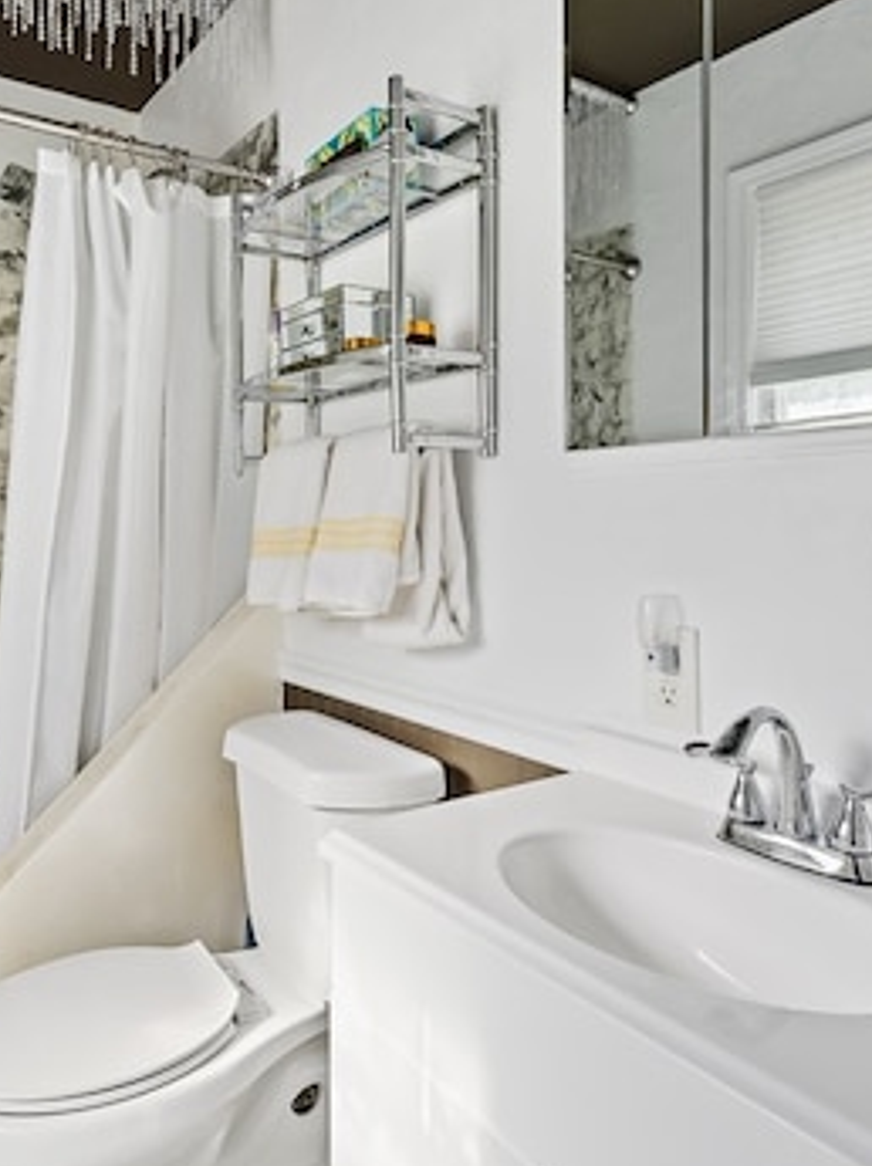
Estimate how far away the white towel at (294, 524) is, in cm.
165.6
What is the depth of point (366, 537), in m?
1.46
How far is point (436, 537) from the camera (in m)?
1.43
